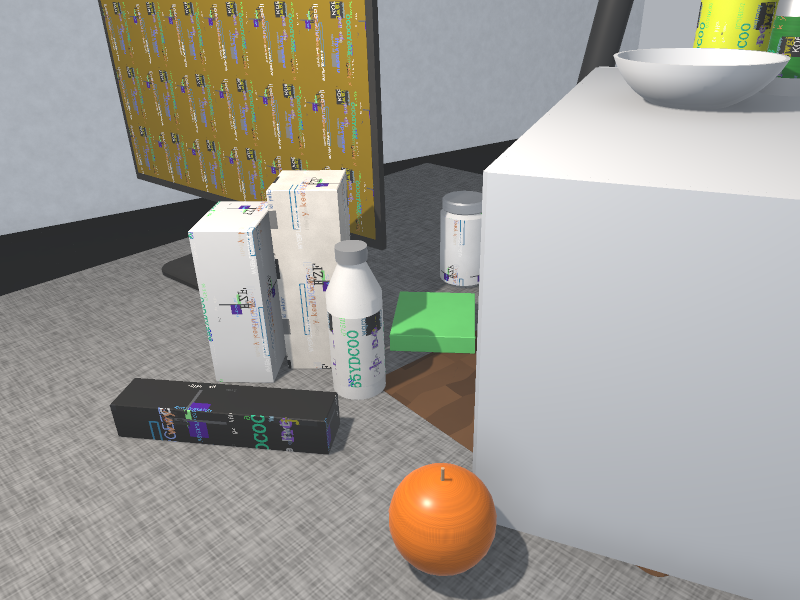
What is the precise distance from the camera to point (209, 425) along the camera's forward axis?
0.553m

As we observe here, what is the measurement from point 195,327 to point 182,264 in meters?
0.183

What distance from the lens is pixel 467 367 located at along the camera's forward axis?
2.184 feet

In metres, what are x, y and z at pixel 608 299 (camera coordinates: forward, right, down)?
(0.362, 0.121, 0.000)

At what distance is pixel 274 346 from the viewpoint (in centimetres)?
65.0

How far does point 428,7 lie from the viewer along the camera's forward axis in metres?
4.237

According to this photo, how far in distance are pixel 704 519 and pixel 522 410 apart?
132 millimetres

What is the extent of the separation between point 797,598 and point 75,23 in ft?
12.354

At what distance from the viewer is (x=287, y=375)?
66.1 centimetres

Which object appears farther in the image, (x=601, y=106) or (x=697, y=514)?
(x=601, y=106)

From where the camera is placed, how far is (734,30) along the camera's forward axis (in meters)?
0.570

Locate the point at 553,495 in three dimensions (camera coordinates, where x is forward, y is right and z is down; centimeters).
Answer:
(44.0, 10.8, 13.8)

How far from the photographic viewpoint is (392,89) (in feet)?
14.187

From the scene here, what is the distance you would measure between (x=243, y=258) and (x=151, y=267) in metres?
0.404

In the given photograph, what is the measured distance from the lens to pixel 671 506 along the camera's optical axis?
1.331ft

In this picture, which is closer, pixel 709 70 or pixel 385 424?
pixel 709 70

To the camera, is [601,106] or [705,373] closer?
[705,373]

